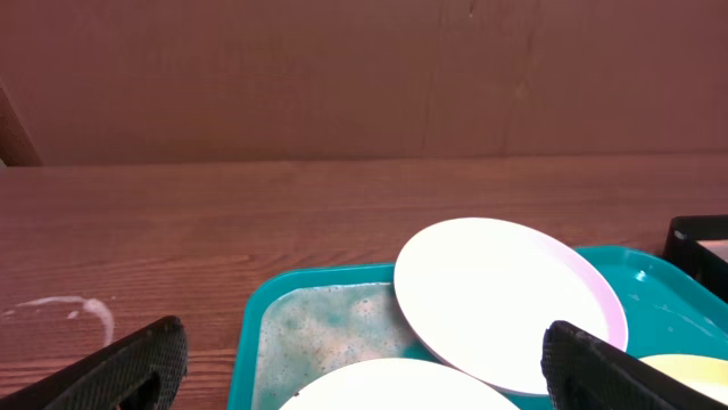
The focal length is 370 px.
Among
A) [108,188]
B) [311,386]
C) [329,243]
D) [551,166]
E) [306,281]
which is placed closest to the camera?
[311,386]

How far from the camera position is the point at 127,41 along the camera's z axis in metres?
0.510

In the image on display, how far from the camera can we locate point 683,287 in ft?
1.128

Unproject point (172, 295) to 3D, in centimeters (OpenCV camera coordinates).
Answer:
(-18.1, 8.3, 34.2)

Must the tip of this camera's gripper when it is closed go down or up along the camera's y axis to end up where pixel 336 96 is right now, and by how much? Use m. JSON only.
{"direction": "up", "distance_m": 0.202}

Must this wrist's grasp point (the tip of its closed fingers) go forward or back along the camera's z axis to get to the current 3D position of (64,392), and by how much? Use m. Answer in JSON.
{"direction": "back", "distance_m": 0.037}

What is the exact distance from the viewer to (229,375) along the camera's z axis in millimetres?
272

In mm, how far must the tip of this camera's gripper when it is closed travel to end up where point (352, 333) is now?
217

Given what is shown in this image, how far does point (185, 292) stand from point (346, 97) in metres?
0.362

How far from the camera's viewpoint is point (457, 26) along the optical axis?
52.6 centimetres

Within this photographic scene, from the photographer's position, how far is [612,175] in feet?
1.913

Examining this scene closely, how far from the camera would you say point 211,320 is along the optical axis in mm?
317

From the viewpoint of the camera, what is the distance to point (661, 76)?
0.593m

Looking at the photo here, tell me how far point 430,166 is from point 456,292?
30.0 centimetres

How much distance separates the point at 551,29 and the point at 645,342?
0.444 meters

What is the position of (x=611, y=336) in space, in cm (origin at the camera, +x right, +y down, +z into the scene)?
(18.2, 9.7, 27.2)

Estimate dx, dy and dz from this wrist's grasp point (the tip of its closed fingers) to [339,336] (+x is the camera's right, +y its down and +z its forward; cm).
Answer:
(-2.1, 7.1, 20.1)

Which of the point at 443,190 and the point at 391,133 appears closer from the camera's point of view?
the point at 443,190

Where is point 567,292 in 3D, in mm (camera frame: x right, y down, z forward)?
(179, 77, 328)

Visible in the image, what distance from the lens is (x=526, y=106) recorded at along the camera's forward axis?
0.601 meters

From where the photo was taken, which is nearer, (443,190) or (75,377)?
(75,377)

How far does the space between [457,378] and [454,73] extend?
45.8cm

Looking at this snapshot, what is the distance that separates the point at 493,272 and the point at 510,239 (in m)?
0.039

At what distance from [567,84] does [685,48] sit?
0.609 ft

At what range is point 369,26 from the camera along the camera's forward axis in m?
0.518

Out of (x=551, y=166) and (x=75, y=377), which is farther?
(x=551, y=166)

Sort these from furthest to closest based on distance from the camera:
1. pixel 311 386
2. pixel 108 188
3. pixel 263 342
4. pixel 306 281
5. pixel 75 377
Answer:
1. pixel 108 188
2. pixel 306 281
3. pixel 263 342
4. pixel 311 386
5. pixel 75 377
